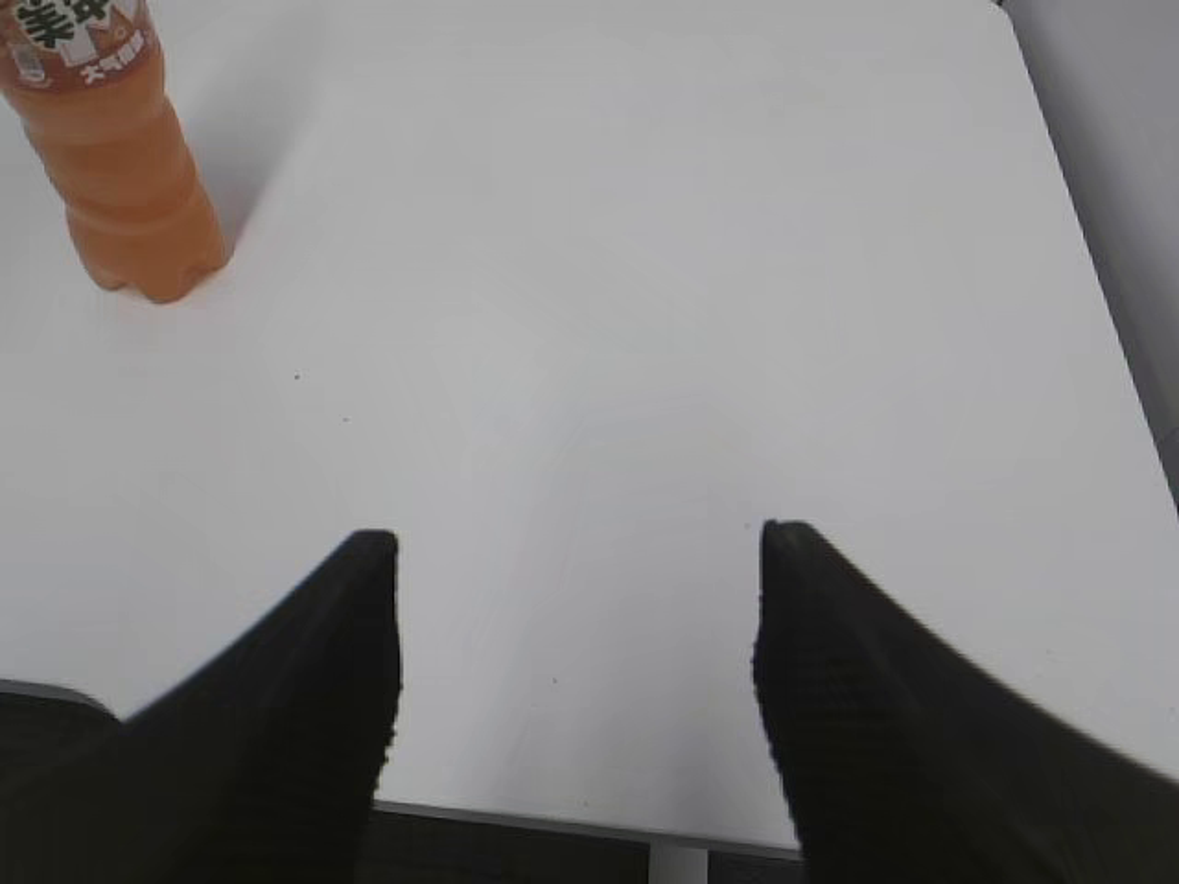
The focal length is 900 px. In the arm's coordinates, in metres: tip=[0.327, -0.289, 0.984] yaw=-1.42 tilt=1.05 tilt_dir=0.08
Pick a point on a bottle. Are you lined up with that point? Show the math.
Bottle: pixel (80, 59)
Spot straight below the gripper: (499, 872)
Gap right in the image ≈ -0.163 m
Gap up in the image ≈ 0.244 m
Image right, in the arm's axes = (cos(yaw), sin(yaw)) = (cos(-1.42), sin(-1.42)) = (0.150, -0.989)
Image up, in the arm's axes = (-sin(yaw), cos(yaw)) = (0.989, 0.150)
Move = gap right × image right + gap up × image up = -0.163 × (0.150, -0.989) + 0.244 × (0.989, 0.150) = (0.217, 0.198) m
Goal = tip + move = (0.327, -0.289) + (0.217, 0.198) = (0.544, -0.091) m
Distance to move = √(0.217² + 0.198²) = 0.294 m
Lined up (within 0.02 m)? 0.294 ≥ 0.02, so no
